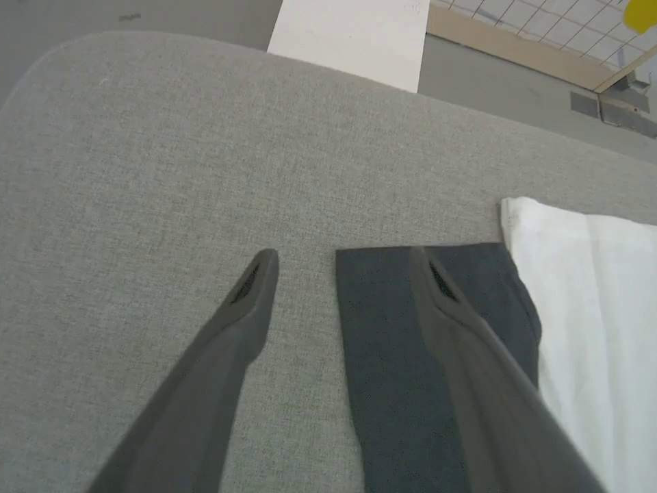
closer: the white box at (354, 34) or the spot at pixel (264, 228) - The spot at pixel (264, 228)
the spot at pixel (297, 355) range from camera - 18.2 cm
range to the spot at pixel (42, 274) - 17.4 cm
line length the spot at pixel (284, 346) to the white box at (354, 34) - 48.4 cm
